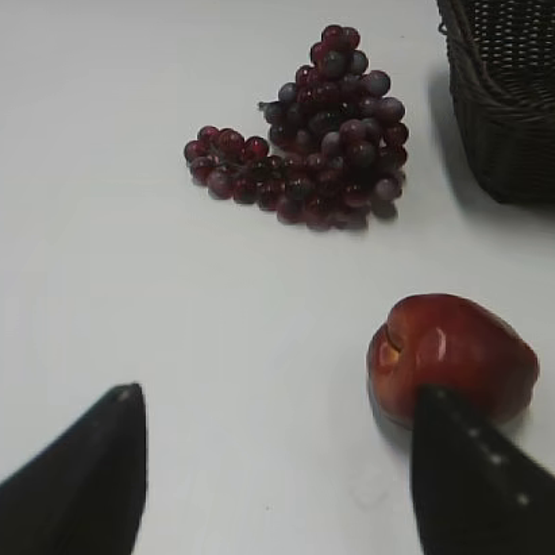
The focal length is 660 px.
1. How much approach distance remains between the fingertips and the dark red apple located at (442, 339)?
About 7.1 in
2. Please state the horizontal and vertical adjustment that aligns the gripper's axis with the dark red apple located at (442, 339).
Right 3.1 in, down 2.9 in
